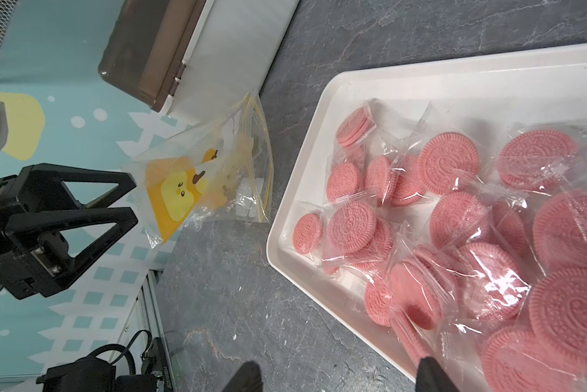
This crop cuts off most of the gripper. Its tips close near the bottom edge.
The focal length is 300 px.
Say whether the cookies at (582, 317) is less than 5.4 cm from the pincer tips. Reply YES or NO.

NO.

